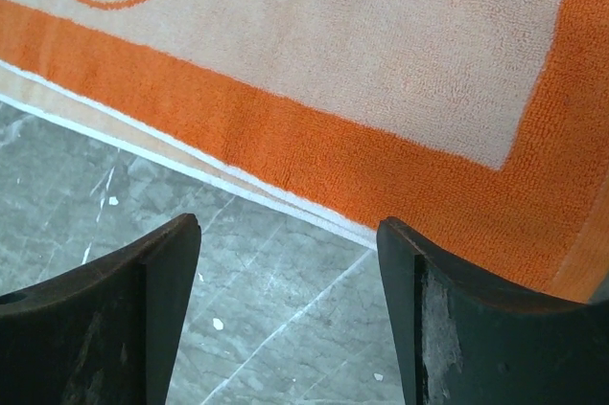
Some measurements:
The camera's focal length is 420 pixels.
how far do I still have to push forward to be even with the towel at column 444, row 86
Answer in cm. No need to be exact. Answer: Approximately 8 centimetres.
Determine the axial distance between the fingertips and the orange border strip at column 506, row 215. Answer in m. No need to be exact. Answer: Approximately 0.02 metres.
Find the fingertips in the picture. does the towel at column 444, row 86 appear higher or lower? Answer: Higher.
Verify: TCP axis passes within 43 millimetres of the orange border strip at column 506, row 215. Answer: No.
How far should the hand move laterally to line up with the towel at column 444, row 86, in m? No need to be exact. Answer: Right by 0.07 metres.
